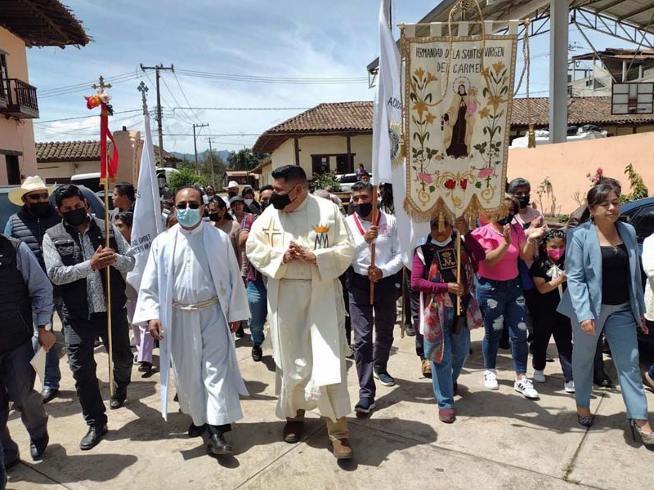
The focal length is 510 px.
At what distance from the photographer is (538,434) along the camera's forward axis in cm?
367

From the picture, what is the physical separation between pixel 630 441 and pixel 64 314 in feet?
13.9

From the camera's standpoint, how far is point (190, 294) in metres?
3.63

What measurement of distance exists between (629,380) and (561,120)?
1109 centimetres

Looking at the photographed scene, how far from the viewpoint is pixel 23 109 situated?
17265mm

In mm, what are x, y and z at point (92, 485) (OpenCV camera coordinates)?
(-1519, 1562, 3324)

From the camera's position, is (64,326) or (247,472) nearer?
(247,472)

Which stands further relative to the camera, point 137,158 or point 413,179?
point 137,158

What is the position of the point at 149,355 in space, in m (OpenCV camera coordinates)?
(-1.85, 1.15, 5.32)

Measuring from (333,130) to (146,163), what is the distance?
19210 mm

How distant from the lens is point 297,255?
3415mm

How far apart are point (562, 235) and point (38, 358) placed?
4.28 m

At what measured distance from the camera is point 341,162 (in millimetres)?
24053

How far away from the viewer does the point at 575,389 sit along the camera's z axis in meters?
3.89

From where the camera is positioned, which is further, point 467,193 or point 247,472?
point 467,193

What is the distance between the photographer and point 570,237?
3.71 m

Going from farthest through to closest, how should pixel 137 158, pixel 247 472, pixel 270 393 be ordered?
1. pixel 137 158
2. pixel 270 393
3. pixel 247 472

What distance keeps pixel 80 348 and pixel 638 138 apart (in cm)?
1041

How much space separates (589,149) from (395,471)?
33.9 feet

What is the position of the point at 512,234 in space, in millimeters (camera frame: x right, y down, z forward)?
(1623, -90, 4395)

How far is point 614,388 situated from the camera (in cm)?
442

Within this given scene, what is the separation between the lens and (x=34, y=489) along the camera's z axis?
331 cm

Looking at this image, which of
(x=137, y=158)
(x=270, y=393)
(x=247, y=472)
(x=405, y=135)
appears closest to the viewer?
(x=247, y=472)
